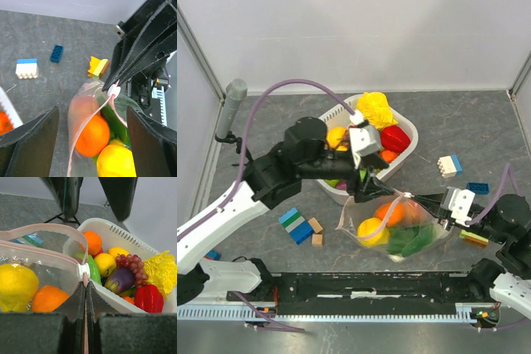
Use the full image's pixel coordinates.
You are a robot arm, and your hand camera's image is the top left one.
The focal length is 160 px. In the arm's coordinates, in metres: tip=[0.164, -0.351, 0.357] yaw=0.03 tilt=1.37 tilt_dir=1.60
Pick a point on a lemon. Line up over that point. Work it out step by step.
Lemon: pixel (116, 162)
Spot straight below the gripper: (90, 138)
Gap right in the image ≈ 0.042 m
Gap up in the image ≈ -0.038 m
Image right, in the arm's axes = (cos(yaw), sin(yaw)) = (cos(0.03), sin(0.03)) = (1.000, 0.030)
Image up, in the arm's axes = (-sin(yaw), cos(yaw)) = (-0.030, 1.000)
Move = gap right × image right + gap up × image up = 0.042 × (1.000, 0.030) + (-0.038) × (-0.030, 1.000) = (0.043, -0.037) m
Goal = tip + move = (0.164, -0.351) + (0.043, -0.037) = (0.207, -0.388) m
Distance to move = √(0.043² + (-0.037)²) = 0.057 m
Lined up before moving (within 0.02 m)? 0.057 ≥ 0.02, so no
